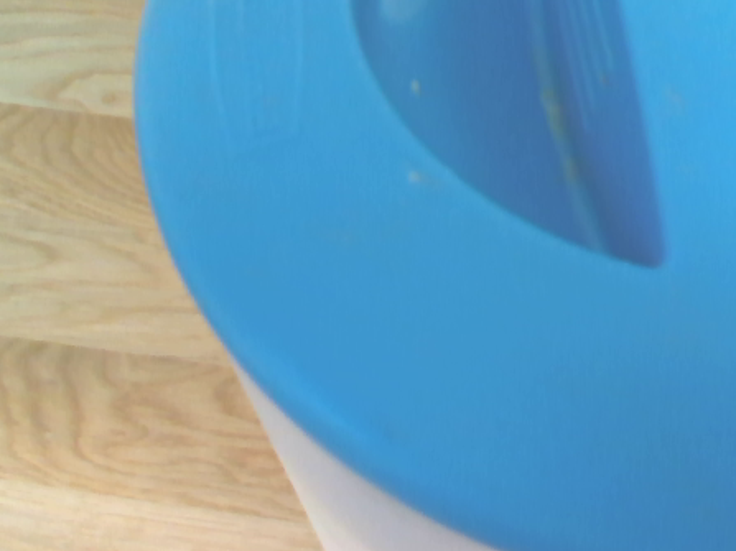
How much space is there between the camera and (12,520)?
376 mm

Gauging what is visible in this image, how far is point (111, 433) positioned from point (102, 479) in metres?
0.02

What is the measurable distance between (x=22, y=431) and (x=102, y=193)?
11.3 centimetres

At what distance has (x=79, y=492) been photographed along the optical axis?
0.38m

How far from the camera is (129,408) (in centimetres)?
39.6

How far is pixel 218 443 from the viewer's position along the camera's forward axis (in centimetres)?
38.4

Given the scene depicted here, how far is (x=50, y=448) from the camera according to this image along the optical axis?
0.39m

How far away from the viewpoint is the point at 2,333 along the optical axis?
0.42 m

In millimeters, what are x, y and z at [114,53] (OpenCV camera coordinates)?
(-123, -109, 497)

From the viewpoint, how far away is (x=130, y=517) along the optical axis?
1.223 ft

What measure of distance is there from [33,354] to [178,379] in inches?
2.39

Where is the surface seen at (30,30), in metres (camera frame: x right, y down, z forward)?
(-0.166, -0.122, 0.508)

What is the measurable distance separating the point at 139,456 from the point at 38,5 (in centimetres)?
25.6

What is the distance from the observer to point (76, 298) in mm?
423

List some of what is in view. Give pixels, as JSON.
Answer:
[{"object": "blue lid", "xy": [557, 288]}]
